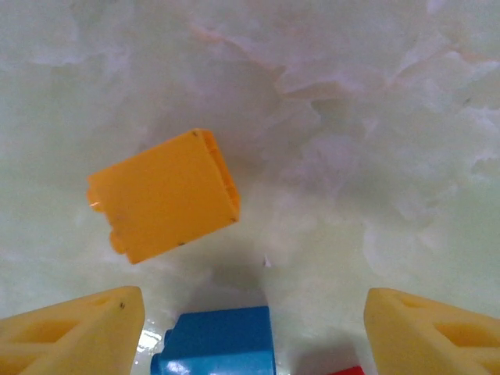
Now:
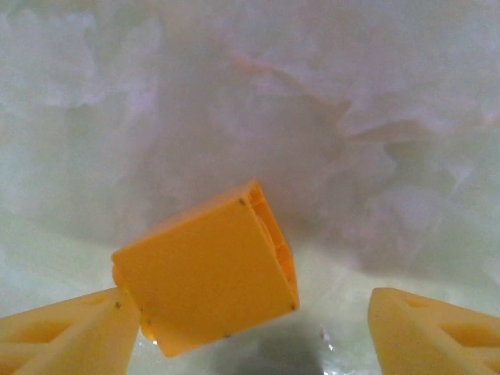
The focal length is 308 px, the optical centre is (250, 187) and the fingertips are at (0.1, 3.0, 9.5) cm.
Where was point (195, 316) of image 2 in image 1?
[155, 224]
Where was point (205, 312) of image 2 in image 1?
[163, 222]
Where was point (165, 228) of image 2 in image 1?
[132, 157]
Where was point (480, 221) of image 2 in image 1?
[386, 163]
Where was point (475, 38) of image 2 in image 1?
[378, 22]
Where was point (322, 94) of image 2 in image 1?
[262, 61]
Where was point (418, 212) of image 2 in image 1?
[339, 156]
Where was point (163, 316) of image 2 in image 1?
[129, 228]
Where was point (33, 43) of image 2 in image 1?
[25, 11]
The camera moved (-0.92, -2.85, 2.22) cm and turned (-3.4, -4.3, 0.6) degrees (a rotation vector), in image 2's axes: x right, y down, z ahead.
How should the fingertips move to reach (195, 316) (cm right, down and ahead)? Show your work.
Match in image 1: (155, 224)
Lens distortion: small
Corrected for the turn = (155, 224) rotated by (3.4, 4.3, -0.6) degrees = (181, 206)
Shift in y = 206 − 316 = -110 px
Pixels from centre = 206 − 187 = 19 px
Depth = (focal length × move down − pixels from centre × move ahead) ÷ shift = (308 × (-2.85) − 19 × 2.22) ÷ (-110) = (-877.8 − 42.18) ÷ (-110) = -919.98 ÷ (-110) = 8.4 cm
Right of the camera = (x − centre x) × depth ÷ focal length = (195 − 250) × 8.4 ÷ 308 = -1.5 cm
Down from the camera = (y − centre y) × depth ÷ focal length = (316 − 187) × 8.4 ÷ 308 = 3.5 cm
Offset = (right, down, depth) − fingertips = (-1.5, 3.5, 8.4) − (0.1, 3.0, 9.5) = (-1.6, 0.5, -1.1) cm
Would the fingertips close on that exact spot? yes
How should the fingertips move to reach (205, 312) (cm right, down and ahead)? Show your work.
Match in image 1: (163, 222)
Lens distortion: small
Corrected for the turn = (163, 222) rotated by (3.4, 4.3, -0.6) degrees = (188, 204)
Shift in y = 204 − 312 = -108 px
Pixels from centre = 204 − 187 = 17 px
Depth = (focal length × move down − pixels from centre × move ahead) ÷ shift = (308 × (-2.85) − 17 × 2.22) ÷ (-108) = (-877.8 − 37.74) ÷ (-108) = -915.54 ÷ (-108) = 8.5 cm
Right of the camera = (x − centre x) × depth ÷ focal length = (205 − 250) × 8.5 ÷ 308 = -1.2 cm
Down from the camera = (y − centre y) × depth ÷ focal length = (312 − 187) × 8.5 ÷ 308 = 3.4 cm
Offset = (right, down, depth) − fingertips = (-1.2, 3.4, 8.5) − (0.1, 3.0, 9.5) = (-1.3, 0.4, -1.0) cm
Would the fingertips close on that exact spot? yes
